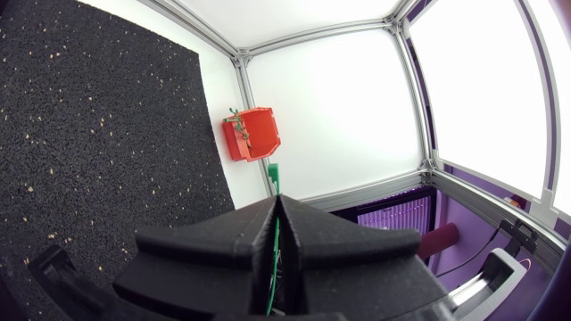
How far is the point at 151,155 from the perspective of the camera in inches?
10.90

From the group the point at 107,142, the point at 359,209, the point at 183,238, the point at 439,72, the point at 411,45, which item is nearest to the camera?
the point at 183,238

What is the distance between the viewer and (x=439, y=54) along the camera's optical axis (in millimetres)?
501

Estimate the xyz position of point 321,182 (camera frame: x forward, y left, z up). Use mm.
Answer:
(874, -198, -164)

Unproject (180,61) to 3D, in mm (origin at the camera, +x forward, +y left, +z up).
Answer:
(404, 224, 196)

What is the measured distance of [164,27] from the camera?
365 mm

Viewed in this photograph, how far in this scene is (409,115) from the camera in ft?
2.52

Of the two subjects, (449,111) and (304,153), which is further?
(304,153)

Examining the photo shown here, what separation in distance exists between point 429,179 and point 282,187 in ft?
2.28

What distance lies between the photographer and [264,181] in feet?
2.88

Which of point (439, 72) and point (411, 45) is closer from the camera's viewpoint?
point (439, 72)

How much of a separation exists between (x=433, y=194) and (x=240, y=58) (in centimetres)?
289.5

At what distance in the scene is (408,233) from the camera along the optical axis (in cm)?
3.8

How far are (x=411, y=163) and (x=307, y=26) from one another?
0.77 m

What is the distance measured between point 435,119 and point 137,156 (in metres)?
0.97

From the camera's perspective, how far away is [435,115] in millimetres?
653

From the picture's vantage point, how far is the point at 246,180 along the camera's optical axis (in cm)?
69.1

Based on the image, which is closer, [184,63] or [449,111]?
[184,63]

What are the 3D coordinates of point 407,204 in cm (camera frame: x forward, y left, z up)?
(236.4, -185.1, -84.5)

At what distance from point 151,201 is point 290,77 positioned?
0.74m

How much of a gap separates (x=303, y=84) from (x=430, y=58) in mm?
557

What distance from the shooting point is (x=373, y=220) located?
2480 mm

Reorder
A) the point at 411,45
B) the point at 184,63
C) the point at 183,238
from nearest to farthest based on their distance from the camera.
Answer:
1. the point at 183,238
2. the point at 184,63
3. the point at 411,45
